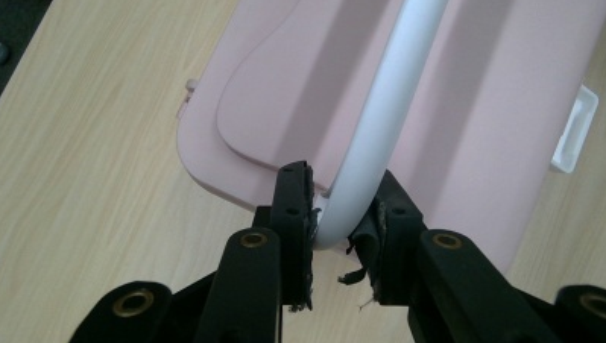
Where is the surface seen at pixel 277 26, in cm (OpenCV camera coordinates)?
(-1.2, -6.9, 15.7)

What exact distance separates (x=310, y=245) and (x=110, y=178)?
28.8cm

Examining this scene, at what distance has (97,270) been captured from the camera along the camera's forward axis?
296 mm

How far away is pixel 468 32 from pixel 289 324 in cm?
24.2

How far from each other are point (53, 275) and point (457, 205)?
13.66 inches

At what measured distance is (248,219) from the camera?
0.288m

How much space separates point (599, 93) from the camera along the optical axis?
0.895 feet

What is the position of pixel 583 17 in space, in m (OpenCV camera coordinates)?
(0.124, -0.068, 0.144)

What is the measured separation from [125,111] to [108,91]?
28 mm

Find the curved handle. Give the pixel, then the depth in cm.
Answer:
[385,105], 7.7 cm

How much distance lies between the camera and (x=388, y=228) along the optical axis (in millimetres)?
79

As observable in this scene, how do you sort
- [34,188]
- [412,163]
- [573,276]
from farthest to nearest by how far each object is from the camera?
1. [34,188]
2. [573,276]
3. [412,163]

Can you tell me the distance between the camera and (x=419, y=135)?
0.436 ft

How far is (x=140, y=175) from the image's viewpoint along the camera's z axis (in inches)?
11.99

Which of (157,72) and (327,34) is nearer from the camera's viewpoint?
(327,34)

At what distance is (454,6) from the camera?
0.145 meters

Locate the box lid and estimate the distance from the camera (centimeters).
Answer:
[474,105], 13.4 centimeters

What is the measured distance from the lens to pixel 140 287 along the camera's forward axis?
0.062 m

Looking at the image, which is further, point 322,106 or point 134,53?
point 134,53
